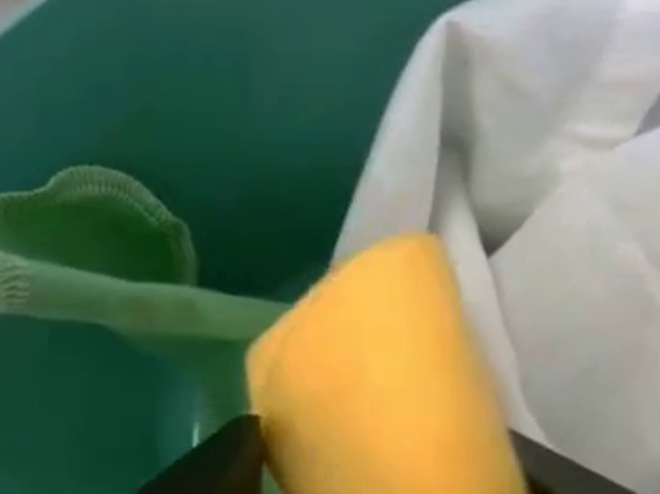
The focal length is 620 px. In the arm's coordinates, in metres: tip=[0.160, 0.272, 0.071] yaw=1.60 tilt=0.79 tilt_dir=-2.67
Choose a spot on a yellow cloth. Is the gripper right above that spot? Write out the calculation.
Yellow cloth: at (414, 468)
Where the gripper would land: (370, 447)
Gap right in the picture: about 0.016 m
Gap up in the picture: about -0.008 m
Picture right, in the arm's axes = (cos(yaw), sin(yaw)) = (cos(1.60), sin(1.60)) = (-0.029, 1.000)
Picture up, in the arm's axes = (-sin(yaw), cos(yaw)) = (-1.000, -0.029)
Move = gap right * picture right + gap up * picture up = 0.016 * (-0.029, 1.000) + (-0.008) * (-1.000, -0.029) = (0.008, 0.016) m
Goal = tip + move = (0.160, 0.272) + (0.008, 0.016) = (0.168, 0.288) m
Distance to move = sqrt(0.008^2 + 0.016^2) = 0.018 m
Lined up (within 0.02 m)? 0.018 < 0.02, so yes
